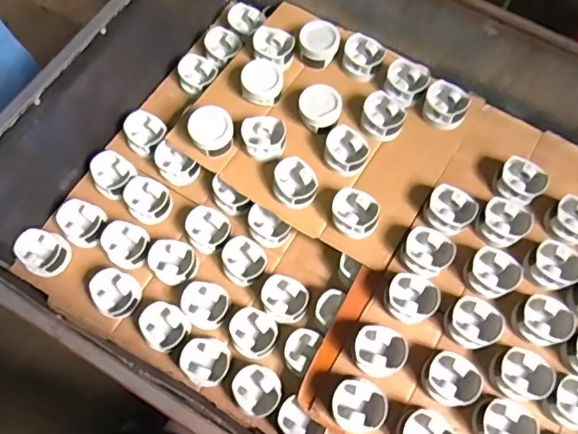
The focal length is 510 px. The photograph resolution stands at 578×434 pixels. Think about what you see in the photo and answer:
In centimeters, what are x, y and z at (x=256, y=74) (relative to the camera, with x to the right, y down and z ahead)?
(-6.0, -25.7, 91.4)

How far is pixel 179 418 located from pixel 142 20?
64.0 cm

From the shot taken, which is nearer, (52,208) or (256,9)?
(52,208)

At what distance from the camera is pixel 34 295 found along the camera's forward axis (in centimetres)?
86.0

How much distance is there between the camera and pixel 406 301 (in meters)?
0.774

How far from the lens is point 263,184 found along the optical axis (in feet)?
2.910

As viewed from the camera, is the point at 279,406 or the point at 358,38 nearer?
the point at 279,406

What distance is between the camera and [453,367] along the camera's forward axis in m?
0.742

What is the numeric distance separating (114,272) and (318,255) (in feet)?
1.135

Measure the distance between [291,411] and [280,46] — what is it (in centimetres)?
64.5

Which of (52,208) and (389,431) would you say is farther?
(52,208)

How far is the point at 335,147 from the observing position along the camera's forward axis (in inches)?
34.37

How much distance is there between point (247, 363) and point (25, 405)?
0.706 meters

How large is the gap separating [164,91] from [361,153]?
1.401 feet

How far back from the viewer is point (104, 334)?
0.842m

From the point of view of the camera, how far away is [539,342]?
0.772m

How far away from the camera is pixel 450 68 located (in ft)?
3.137

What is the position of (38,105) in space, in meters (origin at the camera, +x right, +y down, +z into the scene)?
(-0.376, -0.167, 0.759)

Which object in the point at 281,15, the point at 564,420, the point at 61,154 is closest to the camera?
the point at 564,420

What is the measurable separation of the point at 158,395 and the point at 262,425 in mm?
249

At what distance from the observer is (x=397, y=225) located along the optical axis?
2.805 ft

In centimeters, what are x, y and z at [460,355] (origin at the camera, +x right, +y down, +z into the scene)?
(25.5, 20.6, 75.1)

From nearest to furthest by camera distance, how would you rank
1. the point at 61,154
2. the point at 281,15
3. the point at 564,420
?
1. the point at 564,420
2. the point at 61,154
3. the point at 281,15
